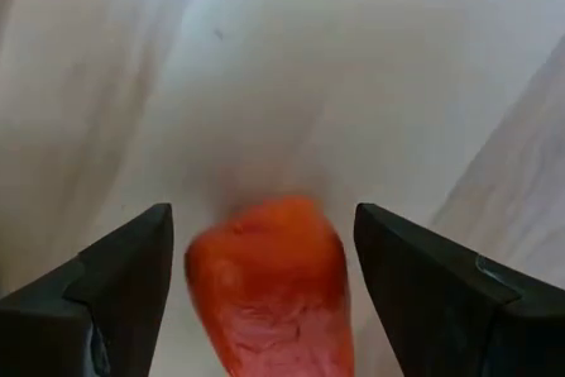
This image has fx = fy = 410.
Estimate the distance from the fingertips to the carrot at (266, 261). [inches] -> The carrot at (266, 261) is 0.5 inches away.
